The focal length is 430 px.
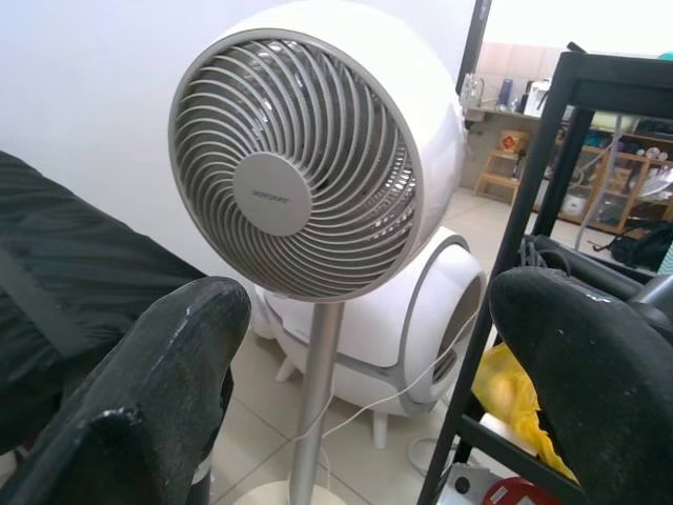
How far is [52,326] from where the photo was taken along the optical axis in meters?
0.230

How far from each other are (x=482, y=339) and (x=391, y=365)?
23.6 centimetres

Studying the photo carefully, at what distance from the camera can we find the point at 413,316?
836 millimetres

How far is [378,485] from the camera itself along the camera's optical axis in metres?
0.964

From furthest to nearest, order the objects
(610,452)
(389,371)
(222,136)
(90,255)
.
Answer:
1. (389,371)
2. (222,136)
3. (90,255)
4. (610,452)

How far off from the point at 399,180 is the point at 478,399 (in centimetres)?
54.3

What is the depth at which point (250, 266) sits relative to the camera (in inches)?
18.34

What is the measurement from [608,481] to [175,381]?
0.229ft

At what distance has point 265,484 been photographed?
2.853 ft

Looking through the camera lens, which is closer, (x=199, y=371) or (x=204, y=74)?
(x=199, y=371)

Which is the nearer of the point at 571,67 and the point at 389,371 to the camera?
the point at 571,67

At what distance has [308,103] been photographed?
0.358m

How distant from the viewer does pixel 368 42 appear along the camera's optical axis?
350mm

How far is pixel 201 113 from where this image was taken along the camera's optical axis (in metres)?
0.393

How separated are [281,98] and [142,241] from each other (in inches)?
6.56

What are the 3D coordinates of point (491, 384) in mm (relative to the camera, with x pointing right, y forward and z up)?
(276, 730, -238)

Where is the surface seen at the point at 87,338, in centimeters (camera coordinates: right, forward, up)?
(-13.6, 23.2, -5.0)

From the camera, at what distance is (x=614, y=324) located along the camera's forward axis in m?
0.068

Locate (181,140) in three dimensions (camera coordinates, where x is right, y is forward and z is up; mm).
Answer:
(-150, 415, 106)

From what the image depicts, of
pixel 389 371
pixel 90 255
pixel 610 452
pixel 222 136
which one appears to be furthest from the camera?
pixel 389 371

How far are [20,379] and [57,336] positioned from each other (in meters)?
0.026

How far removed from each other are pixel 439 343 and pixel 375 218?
1.924ft

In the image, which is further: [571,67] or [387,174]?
[571,67]
